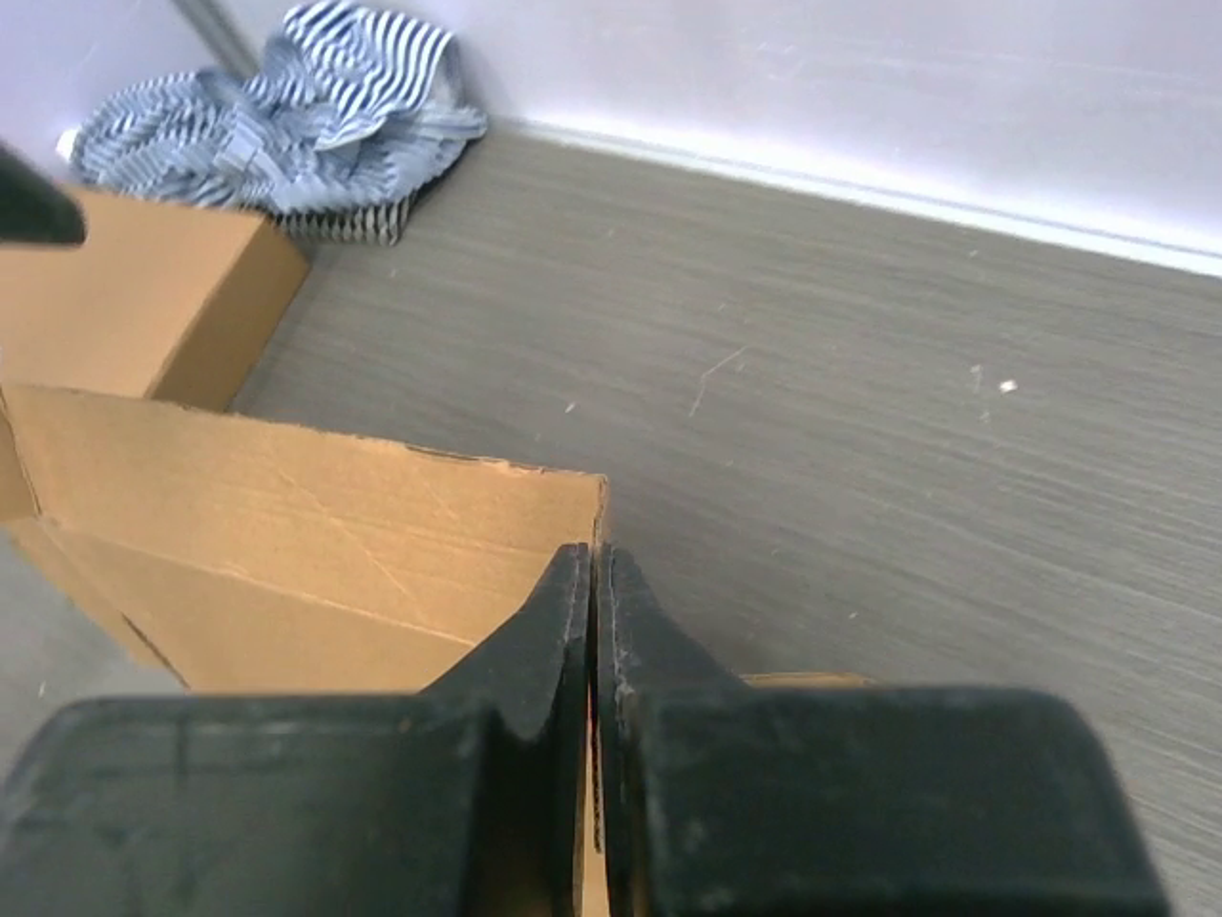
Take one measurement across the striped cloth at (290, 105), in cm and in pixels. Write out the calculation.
Actual span ≈ 29.3 cm
Edges: (141, 84), (482, 132)
Apparent span = √((482 - 141)² + (132 - 84)²) = 344 px
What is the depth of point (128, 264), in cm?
56.7
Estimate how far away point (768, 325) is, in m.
0.483
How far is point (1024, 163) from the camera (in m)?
0.442
